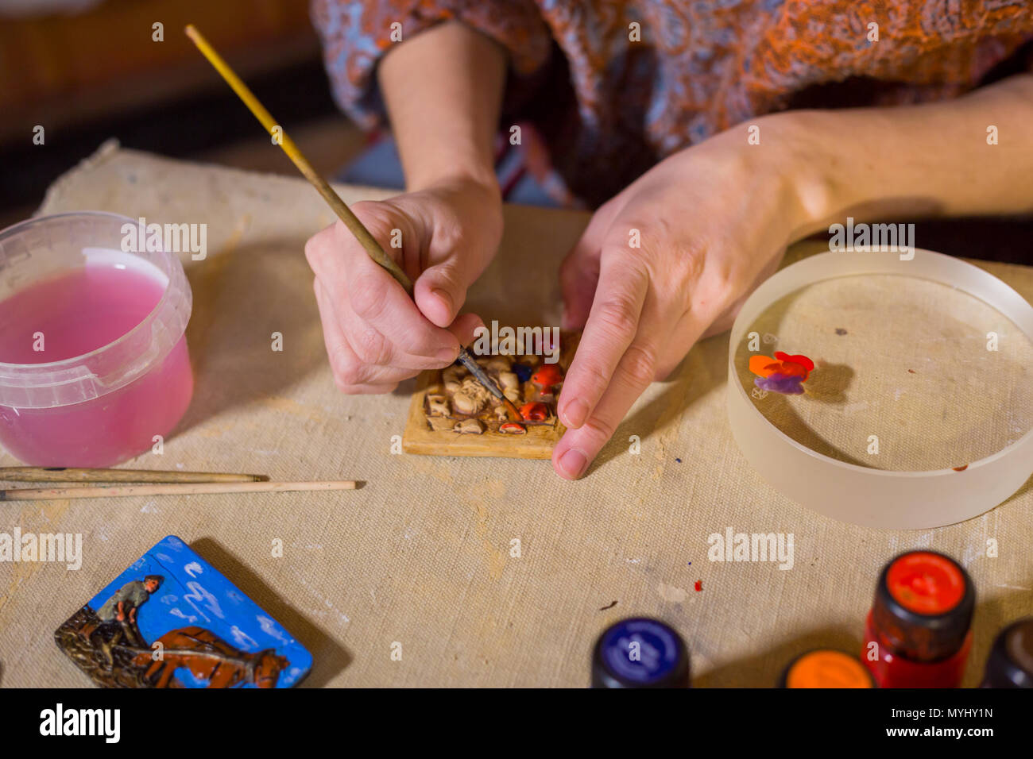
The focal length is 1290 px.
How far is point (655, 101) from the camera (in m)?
0.639
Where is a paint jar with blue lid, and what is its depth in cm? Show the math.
Pixel: (640, 656)
Endpoints: (592, 655), (688, 656)
Size in pixels = √((688 − 592)² + (656 − 655)²) = 96 px
Real size ≈ 3.1 cm
Distance = focal length × real size ÷ size in pixels = 1290 × 3.1 ÷ 96 = 41.7 cm
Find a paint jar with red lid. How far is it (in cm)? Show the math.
Pixel: (919, 622)
Endpoints: (907, 687), (934, 552)
Size in pixels = √((934 − 907)² + (687 − 552)²) = 138 px
Real size ≈ 4.4 cm
Distance = focal length × real size ÷ size in pixels = 1290 × 4.4 ÷ 138 = 41.1 cm
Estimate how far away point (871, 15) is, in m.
0.533
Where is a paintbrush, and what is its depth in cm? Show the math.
Pixel: (334, 200)
Endpoints: (189, 27), (520, 421)
Size in pixels = √((520 − 189)² + (421 − 27)²) = 515 px
Real size ≈ 18.2 cm
Distance = focal length × real size ÷ size in pixels = 1290 × 18.2 ÷ 515 = 45.6 cm
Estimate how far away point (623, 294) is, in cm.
50.4
